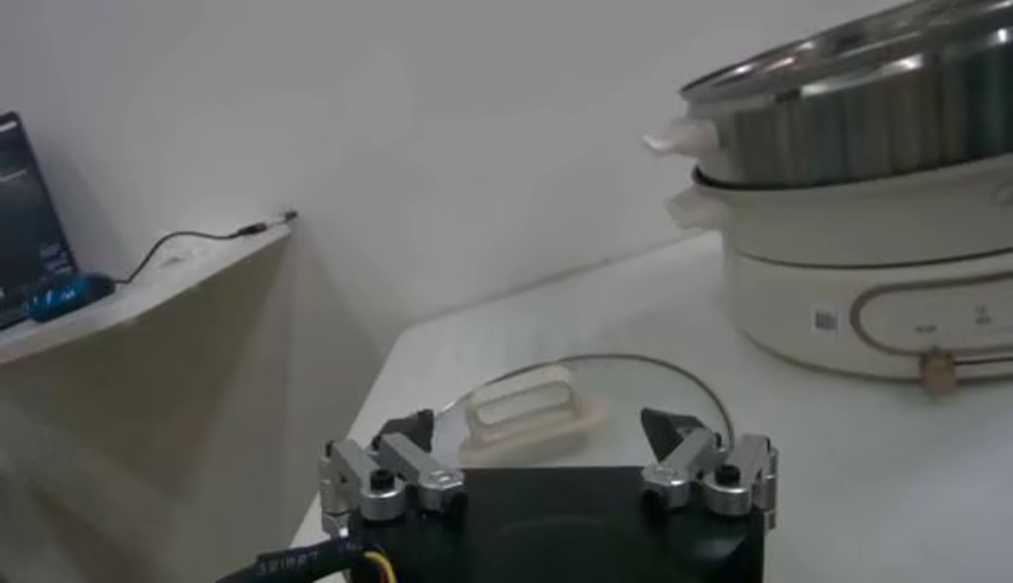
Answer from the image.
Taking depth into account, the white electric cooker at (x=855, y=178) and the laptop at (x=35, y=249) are 98.5 centimeters apart.
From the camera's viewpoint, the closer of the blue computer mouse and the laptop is the blue computer mouse.
